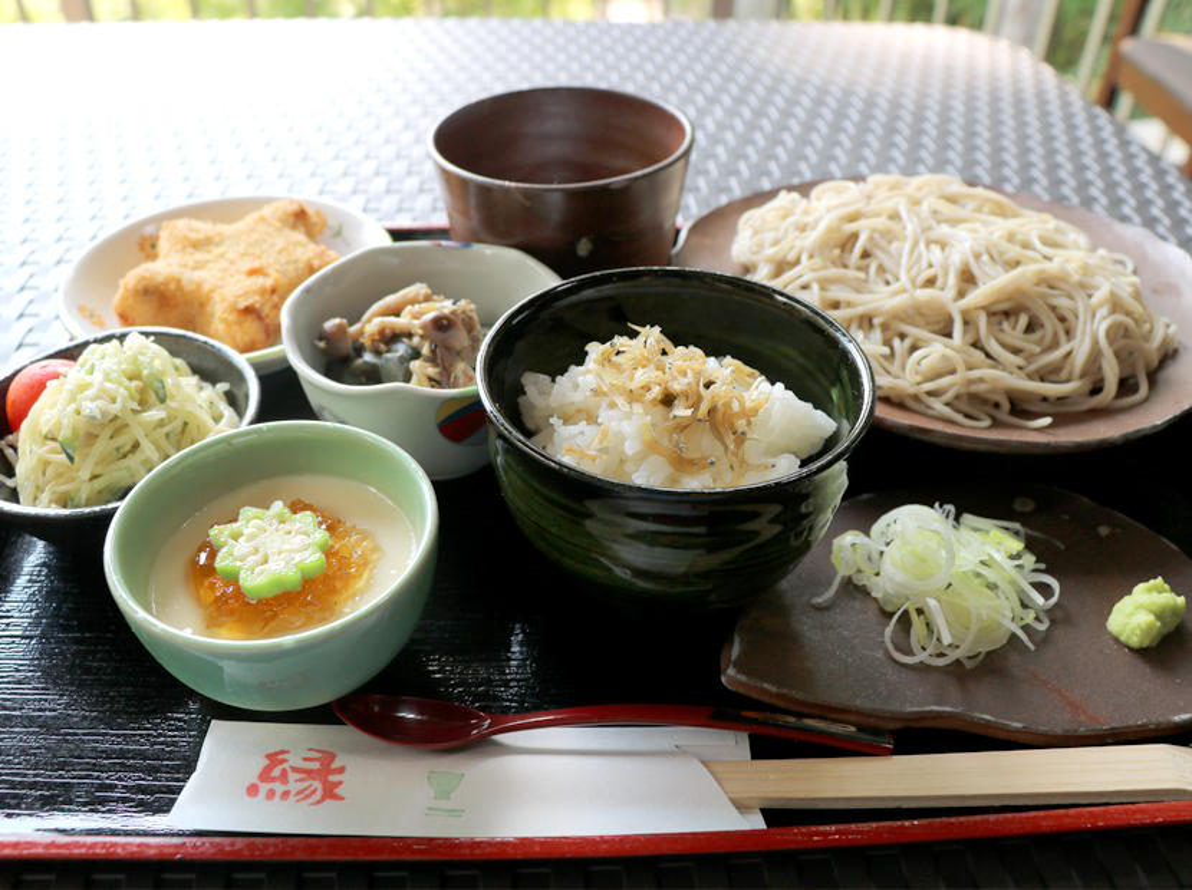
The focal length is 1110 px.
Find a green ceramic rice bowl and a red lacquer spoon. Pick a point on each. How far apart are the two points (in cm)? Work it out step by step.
Green ceramic rice bowl: at (672, 518), depth ~ 32.0 cm
Red lacquer spoon: at (480, 724), depth ~ 33.9 cm
Gap in the image plane ~ 8.6 cm
Depth gap = 33.9 - 32.0 = 1.9 cm
Straight-line distance = sqrt(gap in the image plane**2 + depth gap**2) = sqrt(8.6**2 + 1.9**2) = 8.8 cm
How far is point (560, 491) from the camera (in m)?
0.331
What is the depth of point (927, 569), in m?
0.377
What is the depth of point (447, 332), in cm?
42.0
